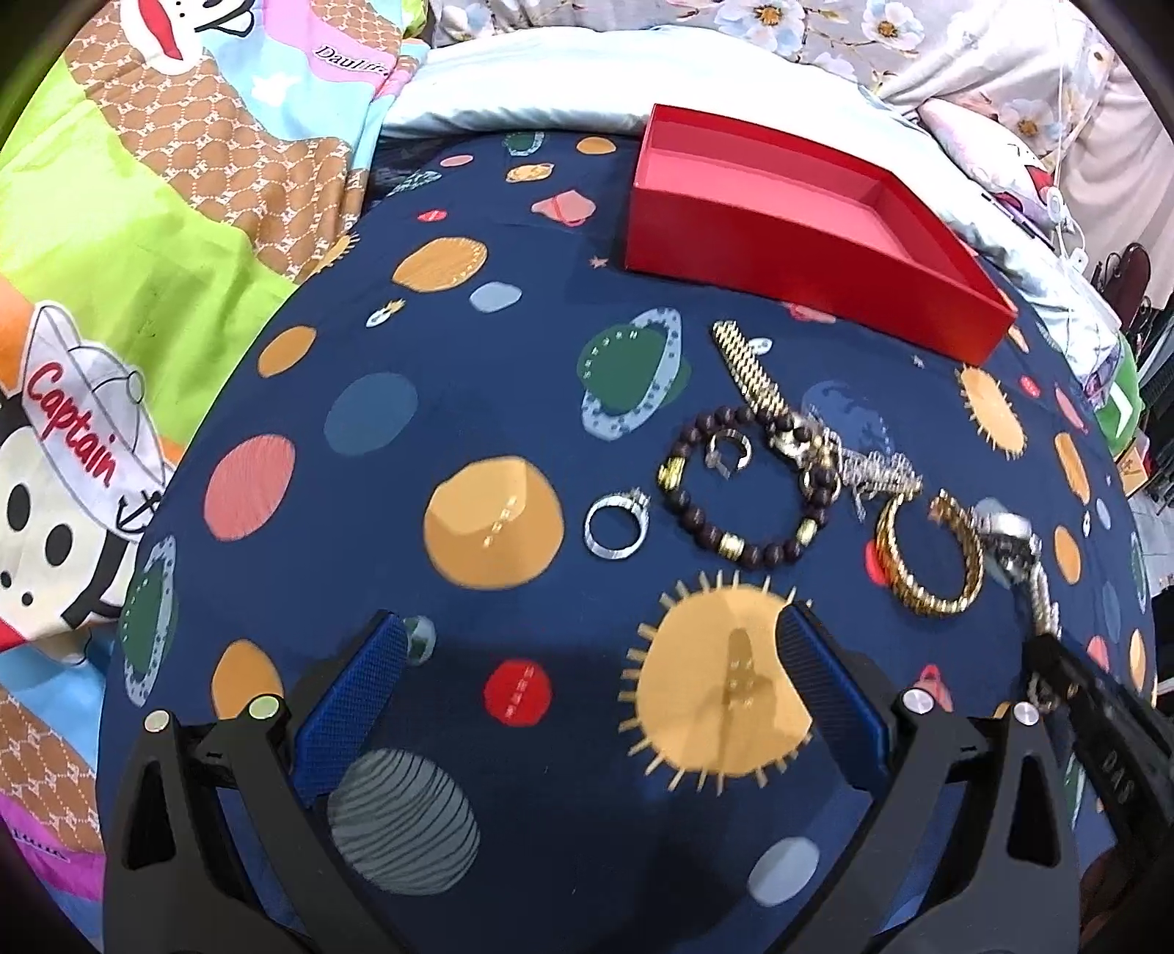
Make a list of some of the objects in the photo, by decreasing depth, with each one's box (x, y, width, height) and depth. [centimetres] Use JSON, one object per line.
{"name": "gold chain bracelet", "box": [711, 320, 79, 96], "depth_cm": 18.1}
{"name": "red box", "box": [625, 105, 390, 260], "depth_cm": 17.2}
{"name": "silver ring", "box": [704, 428, 48, 52], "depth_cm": 16.1}
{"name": "gold bracelet", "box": [875, 490, 109, 127], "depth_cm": 15.6}
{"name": "dark beaded bracelet", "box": [657, 405, 182, 165], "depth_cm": 15.5}
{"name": "silver ring", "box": [583, 488, 66, 73], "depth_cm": 15.3}

